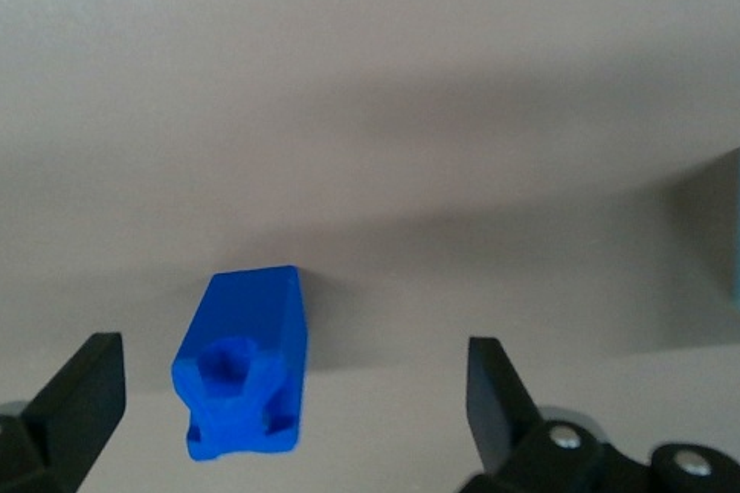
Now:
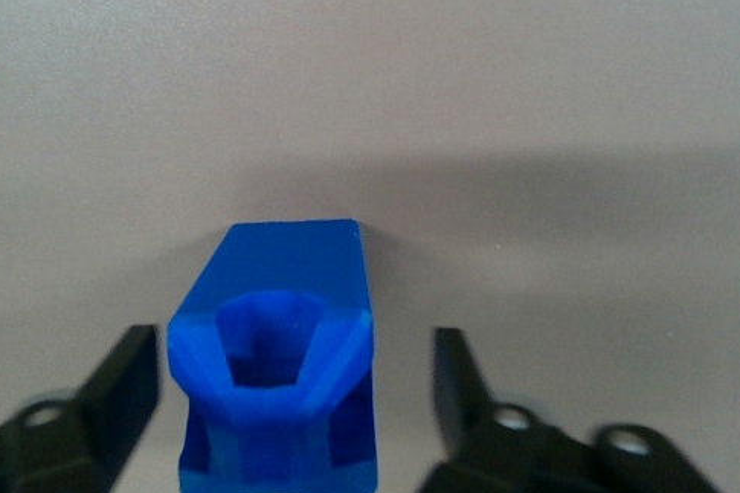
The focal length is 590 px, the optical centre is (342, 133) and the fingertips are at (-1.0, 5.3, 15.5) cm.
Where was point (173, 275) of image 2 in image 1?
[174, 309]
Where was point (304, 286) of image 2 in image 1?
[251, 332]
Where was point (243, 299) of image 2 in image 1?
[214, 345]
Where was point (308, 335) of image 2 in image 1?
[253, 363]
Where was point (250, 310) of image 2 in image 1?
[219, 350]
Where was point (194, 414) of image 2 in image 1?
[191, 411]
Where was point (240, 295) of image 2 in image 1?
[213, 342]
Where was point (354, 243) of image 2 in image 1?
[290, 289]
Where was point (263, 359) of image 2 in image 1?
[227, 375]
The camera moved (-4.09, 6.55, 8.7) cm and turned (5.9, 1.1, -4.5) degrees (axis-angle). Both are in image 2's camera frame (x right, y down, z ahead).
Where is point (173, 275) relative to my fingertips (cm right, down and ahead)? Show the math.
Match in image 1: (174, 309)
Lens distortion: small
With the camera's turn undone = (174, 309) rotated by (-5.9, -1.1, 4.5) degrees = (139, 364)
Shift in y = 364 - 275 = 89 px
Pixels from centre = 364 - 133 = 231 px
Depth = (focal length * move down - pixels from centre * move ahead) / shift = (590 * 6.55 - 231 * 8.7) / 89 = (3864.5 - 2009.7) / 89 = 1854.8 / 89 = 20.8 cm
Right of the camera = (x - centre x) * depth / focal length = (173 - 342) * 20.8 / 590 = -6.0 cm
Down from the camera = (y - centre y) * depth / focal length = (275 - 133) * 20.8 / 590 = 5.0 cm
Offset = (right, down, depth) - fingertips = (-6.0, 5.0, 20.8) - (-1.0, 5.3, 15.5) = (-5.0, -0.3, 5.3) cm
Is that point where the fingertips would close? no
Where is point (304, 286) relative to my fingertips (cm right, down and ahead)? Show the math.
Match in image 1: (251, 332)
Lens distortion: small
With the camera's turn undone = (251, 332) rotated by (-5.9, -1.1, 4.5) degrees = (217, 394)
Shift in y = 394 - 286 = 108 px
Pixels from centre = 394 - 133 = 261 px
Depth = (focal length * move down - pixels from centre * move ahead) / shift = (590 * 6.55 - 261 * 8.7) / 108 = (3864.5 - 2270.7) / 108 = 1593.8 / 108 = 14.8 cm
Right of the camera = (x - centre x) * depth / focal length = (304 - 342) * 14.8 / 590 = -1.0 cm
Down from the camera = (y - centre y) * depth / focal length = (286 - 133) * 14.8 / 590 = 3.8 cm
Offset = (right, down, depth) - fingertips = (-1.0, 3.8, 14.8) - (-1.0, 5.3, 15.5) = (0.0, -1.5, -0.7) cm
Is that point where the fingertips would close? maybe
